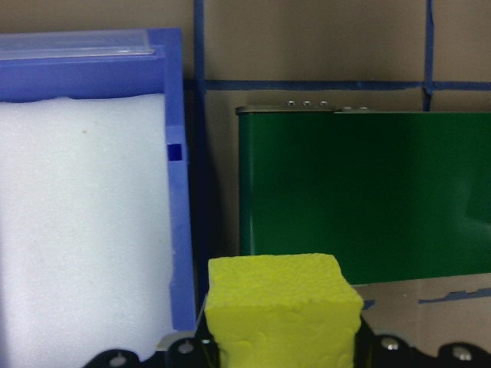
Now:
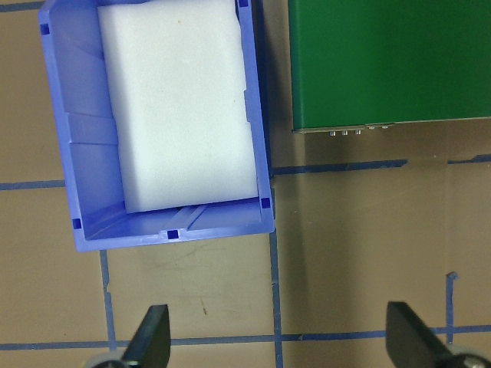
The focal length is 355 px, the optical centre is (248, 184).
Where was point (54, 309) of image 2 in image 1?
out of view
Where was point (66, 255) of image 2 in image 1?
out of view
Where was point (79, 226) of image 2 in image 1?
out of view
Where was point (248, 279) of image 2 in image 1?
out of view
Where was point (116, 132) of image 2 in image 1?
out of view
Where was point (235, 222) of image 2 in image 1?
out of view
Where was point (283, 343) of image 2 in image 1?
out of view
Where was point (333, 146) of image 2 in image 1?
hidden
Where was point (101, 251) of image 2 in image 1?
out of view
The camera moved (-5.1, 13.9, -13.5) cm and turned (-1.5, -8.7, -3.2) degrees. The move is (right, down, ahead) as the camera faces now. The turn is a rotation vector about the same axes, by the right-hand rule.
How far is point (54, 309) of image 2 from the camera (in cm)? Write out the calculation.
In image 1: out of view, so can't triangulate
Estimated depth ≈ 52.2 cm
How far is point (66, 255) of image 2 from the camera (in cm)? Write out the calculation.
In image 1: out of view, so can't triangulate
Estimated depth ≈ 51.1 cm
